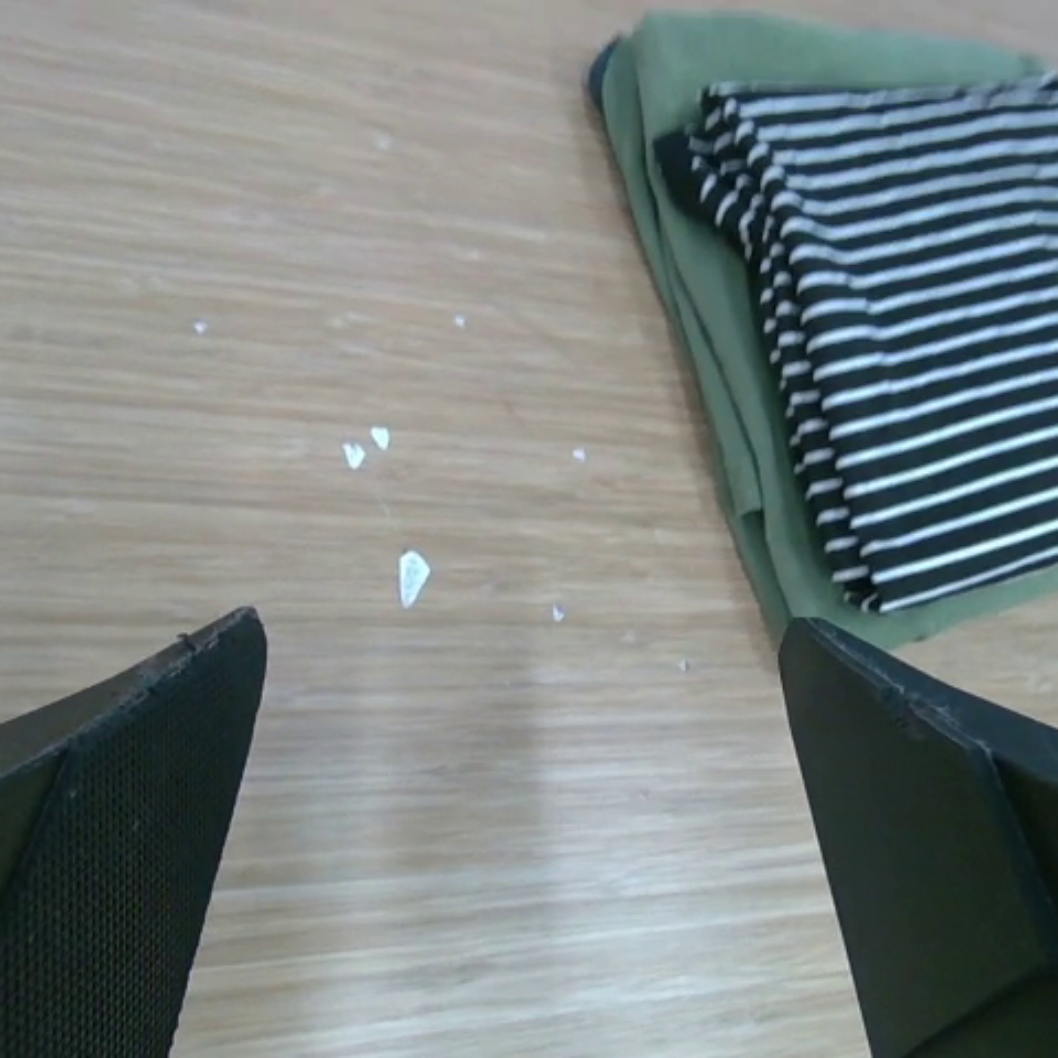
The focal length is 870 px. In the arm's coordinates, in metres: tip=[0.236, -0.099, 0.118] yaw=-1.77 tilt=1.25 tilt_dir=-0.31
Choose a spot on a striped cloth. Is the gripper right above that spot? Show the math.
Striped cloth: pixel (986, 318)
Going straight down, the gripper lands at: (414, 723)
Offset right in the image ≈ 0.176 m
Offset up in the image ≈ 0.133 m
Image right, in the arm's axes = (cos(yaw), sin(yaw)) = (cos(-1.77), sin(-1.77)) = (-0.198, -0.980)
Image up, in the arm's axes = (-sin(yaw), cos(yaw)) = (0.980, -0.198)
Move = offset right × image right + offset up × image up = 0.176 × (-0.198, -0.980) + 0.133 × (0.980, -0.198) = (0.095, -0.199) m
New position = tip + move = (0.236, -0.099) + (0.095, -0.199) = (0.331, -0.298) m
Length of the move = √(0.095² + (-0.199)²) = 0.221 m
Lined up (within 0.02 m)? 0.221 ≥ 0.02, so no
